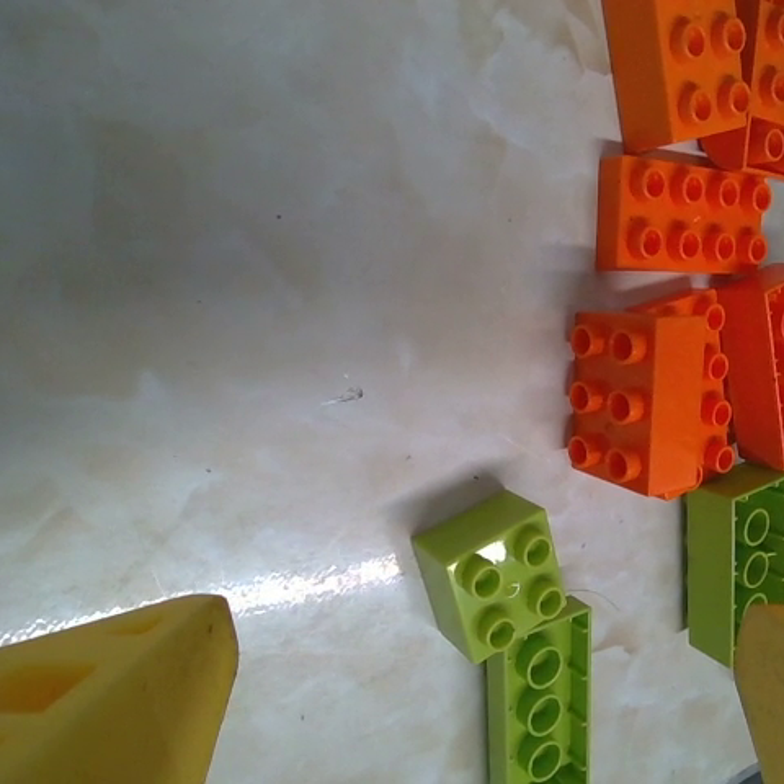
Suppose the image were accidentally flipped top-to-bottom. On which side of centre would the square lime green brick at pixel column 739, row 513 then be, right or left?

right

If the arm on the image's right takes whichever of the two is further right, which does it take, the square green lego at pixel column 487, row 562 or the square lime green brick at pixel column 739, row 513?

the square lime green brick

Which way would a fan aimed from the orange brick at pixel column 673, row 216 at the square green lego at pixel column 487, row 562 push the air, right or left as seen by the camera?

left

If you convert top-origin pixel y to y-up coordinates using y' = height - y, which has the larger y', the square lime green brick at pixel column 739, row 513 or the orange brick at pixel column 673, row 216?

the orange brick

